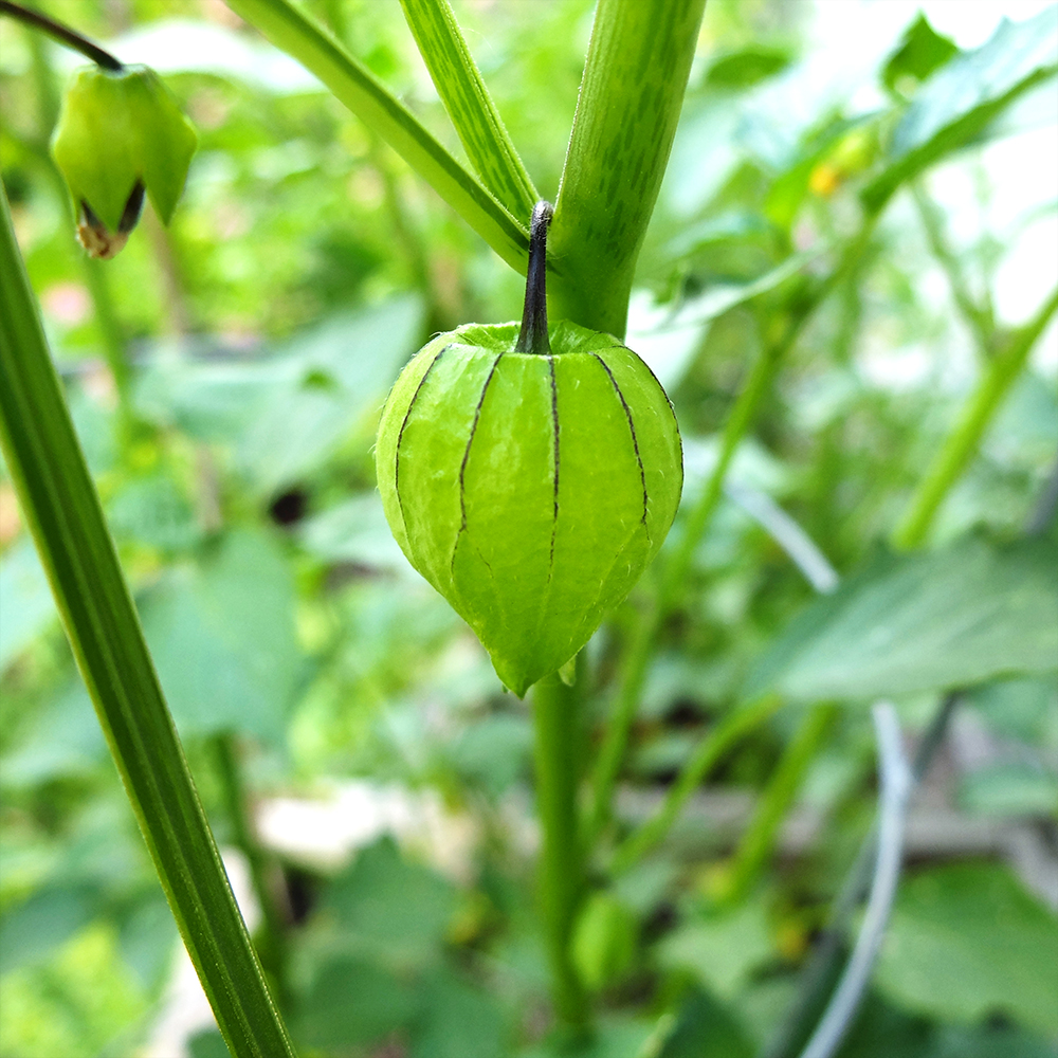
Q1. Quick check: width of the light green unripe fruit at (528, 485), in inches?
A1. Probably around 1.1 inches.

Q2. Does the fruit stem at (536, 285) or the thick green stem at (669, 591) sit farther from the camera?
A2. The thick green stem is further.

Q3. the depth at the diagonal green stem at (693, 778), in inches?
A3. Approximately 8.6 inches.

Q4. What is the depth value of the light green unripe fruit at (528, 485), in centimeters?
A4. It's roughly 12.6 centimeters from the lens.

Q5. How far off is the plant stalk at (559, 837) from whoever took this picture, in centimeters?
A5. 19.4 centimeters or so.

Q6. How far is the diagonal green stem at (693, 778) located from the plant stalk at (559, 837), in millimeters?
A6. It's about 32 millimeters.

